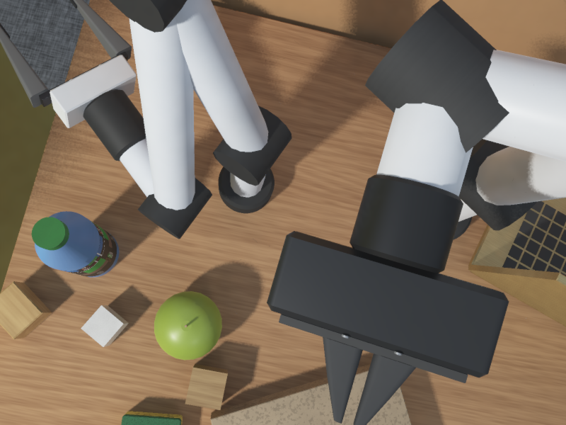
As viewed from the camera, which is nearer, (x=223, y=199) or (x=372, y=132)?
(x=223, y=199)

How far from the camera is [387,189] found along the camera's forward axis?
0.317 m

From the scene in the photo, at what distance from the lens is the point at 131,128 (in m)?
0.534

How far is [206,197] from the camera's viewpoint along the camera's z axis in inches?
21.86

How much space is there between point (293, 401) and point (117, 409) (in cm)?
21.3

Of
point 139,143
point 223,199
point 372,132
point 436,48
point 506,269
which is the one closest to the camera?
point 436,48

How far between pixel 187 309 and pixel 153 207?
0.131m

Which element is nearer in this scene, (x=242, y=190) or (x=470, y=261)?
(x=242, y=190)

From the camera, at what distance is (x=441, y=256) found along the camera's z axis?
0.317 metres

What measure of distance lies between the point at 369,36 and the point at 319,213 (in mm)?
277

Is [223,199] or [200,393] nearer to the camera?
[200,393]

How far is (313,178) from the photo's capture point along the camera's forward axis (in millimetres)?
706

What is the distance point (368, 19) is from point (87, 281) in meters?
0.510

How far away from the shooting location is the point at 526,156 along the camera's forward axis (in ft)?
1.340

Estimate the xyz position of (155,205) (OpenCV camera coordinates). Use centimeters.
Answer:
(-13.0, -0.8, 53.1)

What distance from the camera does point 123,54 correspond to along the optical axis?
0.563m

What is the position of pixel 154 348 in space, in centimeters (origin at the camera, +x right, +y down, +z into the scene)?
(-15.8, 16.7, 64.4)

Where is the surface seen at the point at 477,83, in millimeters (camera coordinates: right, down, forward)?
(114, -75, 305)

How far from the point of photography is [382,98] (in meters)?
0.344

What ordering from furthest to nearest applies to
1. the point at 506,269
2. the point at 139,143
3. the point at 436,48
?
1. the point at 506,269
2. the point at 139,143
3. the point at 436,48

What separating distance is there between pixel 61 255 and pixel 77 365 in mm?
188

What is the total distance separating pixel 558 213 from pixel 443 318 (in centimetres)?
49.6

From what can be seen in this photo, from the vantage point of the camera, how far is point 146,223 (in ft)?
2.200
